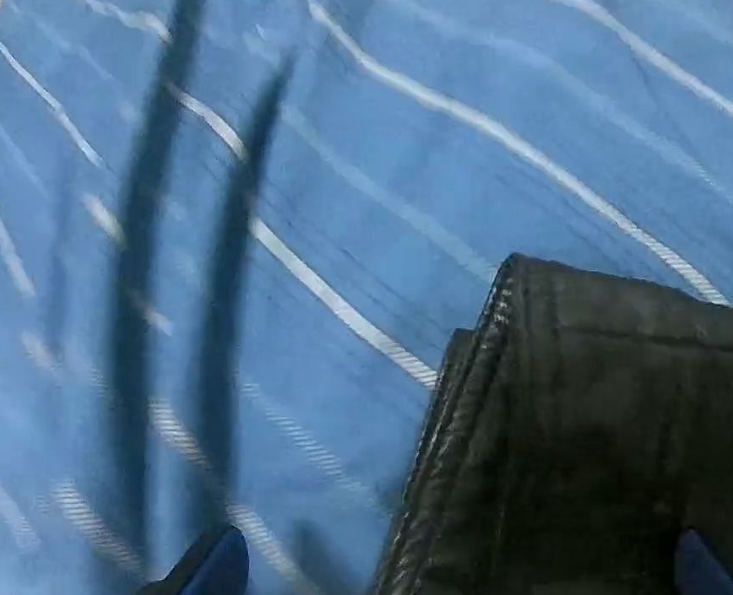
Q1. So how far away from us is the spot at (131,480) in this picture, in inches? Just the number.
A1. 4.9

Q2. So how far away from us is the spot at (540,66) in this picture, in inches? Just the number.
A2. 5.1

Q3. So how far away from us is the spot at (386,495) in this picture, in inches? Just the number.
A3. 4.2

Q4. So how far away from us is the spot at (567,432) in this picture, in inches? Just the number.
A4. 3.8

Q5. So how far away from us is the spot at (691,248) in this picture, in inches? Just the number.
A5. 4.0

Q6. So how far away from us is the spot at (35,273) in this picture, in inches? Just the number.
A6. 6.5

